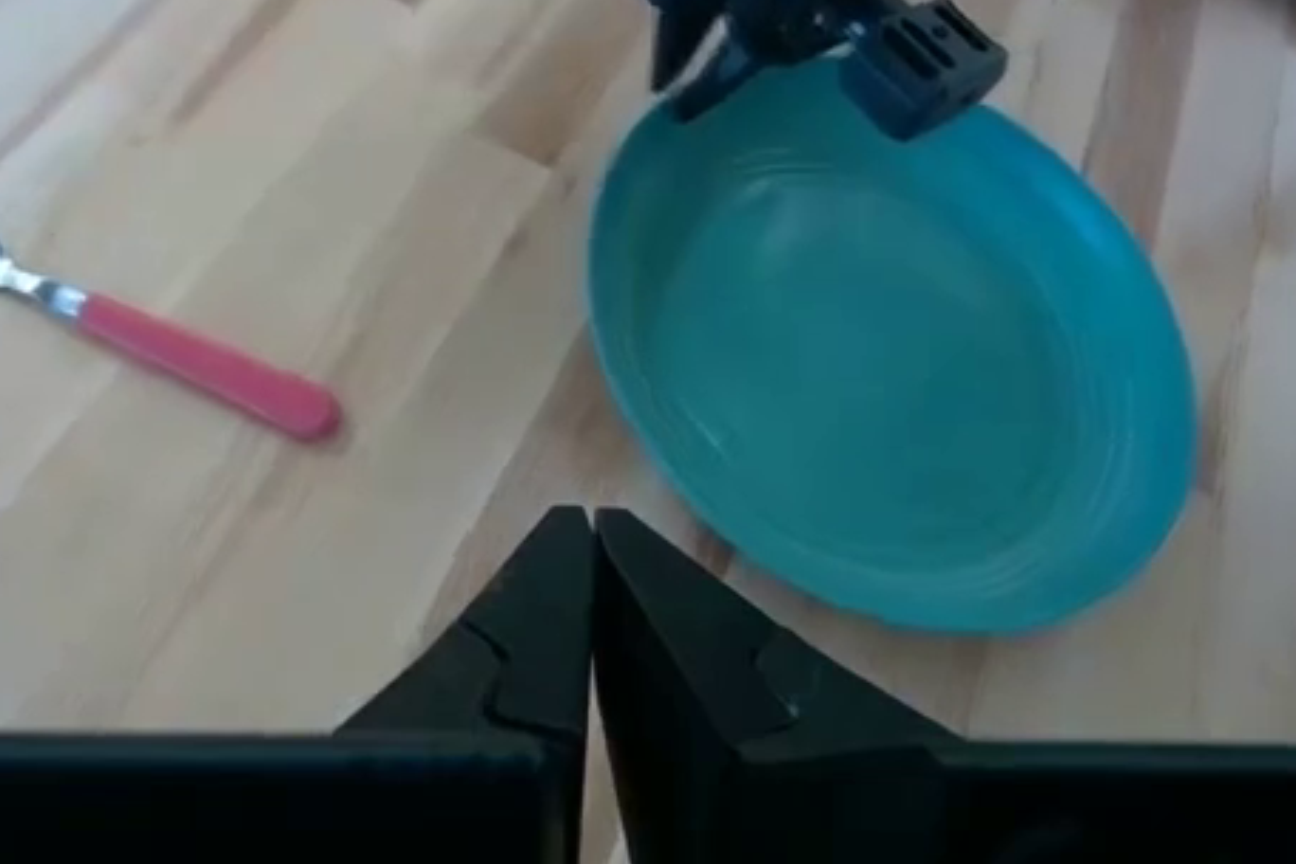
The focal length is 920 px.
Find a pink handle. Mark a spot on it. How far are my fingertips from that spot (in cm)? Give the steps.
Where the fingertips would meet: at (606, 556), depth ≈ 11.0 cm
Pink handle: at (282, 399), depth ≈ 31.9 cm
Ahead = object depth − fingertip depth = 31.9 − 11.0 = 20.9 cm
Right of the fingertips ≈ -9.3 cm
Down from the fingertips ≈ -1.8 cm
Distance = √(ahead² + right² + down²) = √(20.9² + (-9.3)² + (-1.8)²) = 22.9 cm
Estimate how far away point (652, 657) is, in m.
0.08
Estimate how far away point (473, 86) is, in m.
0.40
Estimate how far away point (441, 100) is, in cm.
38.9
